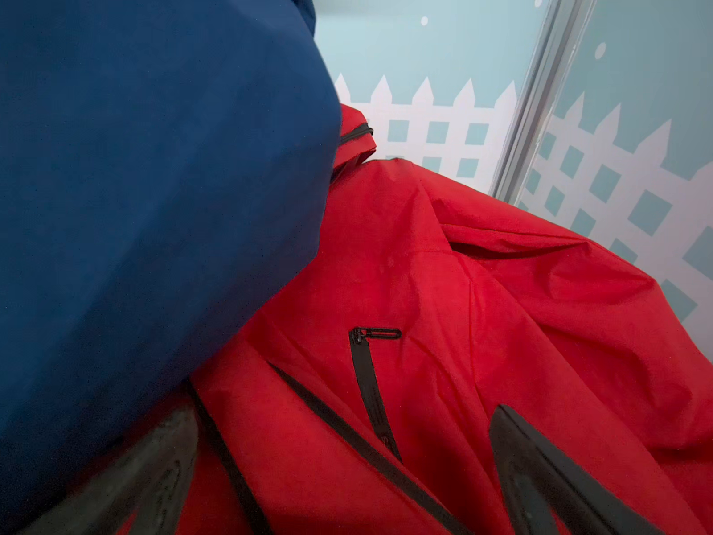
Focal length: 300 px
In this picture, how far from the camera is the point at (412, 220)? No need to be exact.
Approximately 0.25 m.
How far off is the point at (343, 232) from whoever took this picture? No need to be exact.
Approximately 0.27 m.
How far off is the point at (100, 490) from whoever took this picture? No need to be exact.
Approximately 0.06 m.
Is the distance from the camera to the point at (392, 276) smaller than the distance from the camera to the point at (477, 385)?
No.
